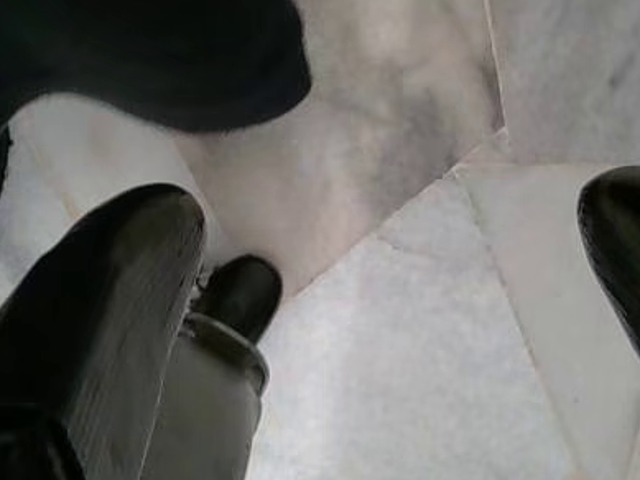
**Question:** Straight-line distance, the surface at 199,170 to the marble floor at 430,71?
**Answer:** 23.9 cm.

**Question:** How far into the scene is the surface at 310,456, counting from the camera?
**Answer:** 67.0 cm.

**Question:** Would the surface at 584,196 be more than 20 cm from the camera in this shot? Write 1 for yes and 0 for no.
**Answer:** 0

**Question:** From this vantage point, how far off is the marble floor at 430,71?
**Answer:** 63.1 cm.

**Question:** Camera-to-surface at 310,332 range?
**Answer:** 65.5 cm.

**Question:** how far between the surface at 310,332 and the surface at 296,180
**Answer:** 15.0 cm.

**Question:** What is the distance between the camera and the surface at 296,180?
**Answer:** 63.7 cm.

